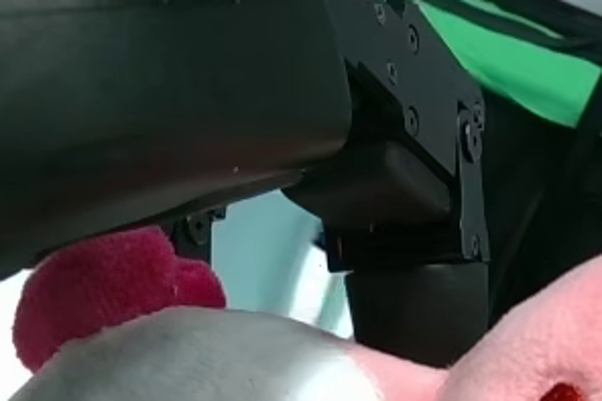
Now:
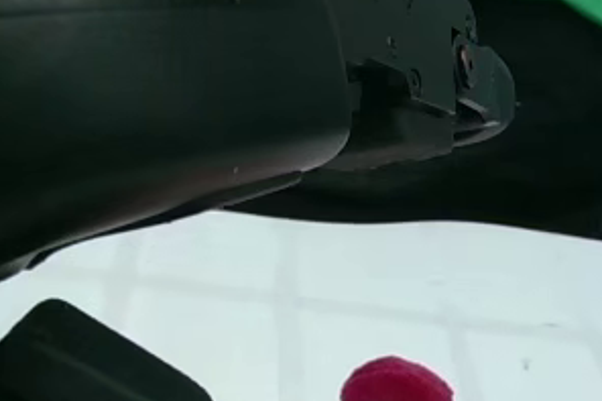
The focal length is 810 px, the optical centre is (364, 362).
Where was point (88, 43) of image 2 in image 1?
on the gripper
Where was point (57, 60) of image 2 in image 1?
on the gripper
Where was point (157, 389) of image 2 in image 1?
on the gripper
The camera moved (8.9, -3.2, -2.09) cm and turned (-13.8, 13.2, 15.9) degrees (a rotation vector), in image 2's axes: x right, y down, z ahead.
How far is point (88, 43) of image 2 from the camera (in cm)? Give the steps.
In image 1: it moves with the camera, so can't triangulate
Depth by eye ~ 6.2 cm
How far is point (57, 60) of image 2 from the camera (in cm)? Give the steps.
In image 1: it moves with the camera, so can't triangulate
Depth by eye ~ 6.0 cm
